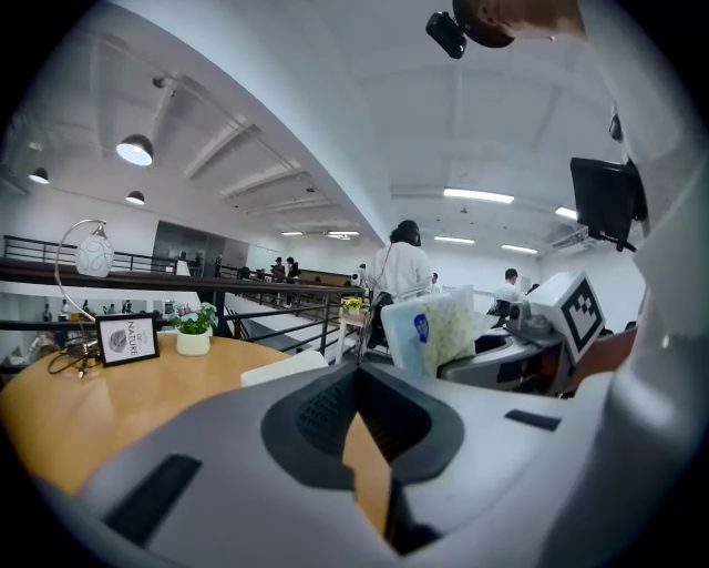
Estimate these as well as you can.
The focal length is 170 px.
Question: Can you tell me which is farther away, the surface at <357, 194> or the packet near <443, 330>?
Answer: surface at <357, 194>

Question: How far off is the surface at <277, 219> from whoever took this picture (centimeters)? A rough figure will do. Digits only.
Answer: 599

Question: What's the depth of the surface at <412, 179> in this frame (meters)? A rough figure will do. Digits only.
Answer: 3.27

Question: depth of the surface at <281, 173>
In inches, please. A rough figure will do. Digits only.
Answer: 138

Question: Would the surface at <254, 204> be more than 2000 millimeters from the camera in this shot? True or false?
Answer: True.

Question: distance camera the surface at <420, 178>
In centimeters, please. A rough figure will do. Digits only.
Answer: 318

